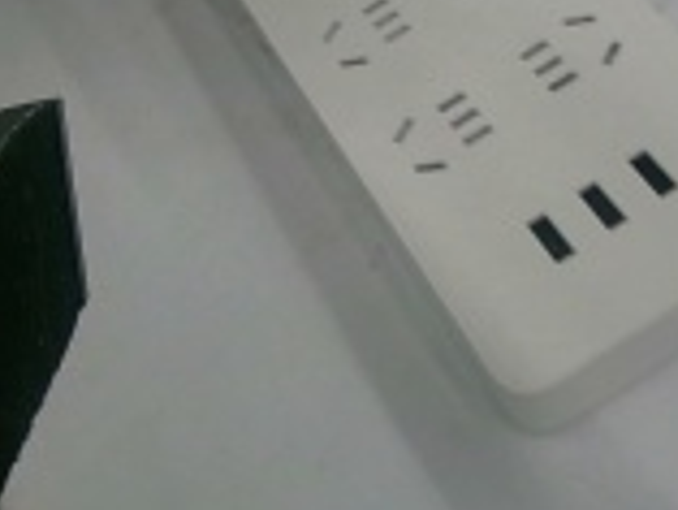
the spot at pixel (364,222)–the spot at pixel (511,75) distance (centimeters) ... 5.9
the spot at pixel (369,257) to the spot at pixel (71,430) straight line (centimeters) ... 9.5
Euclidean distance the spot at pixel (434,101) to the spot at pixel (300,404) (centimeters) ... 8.6
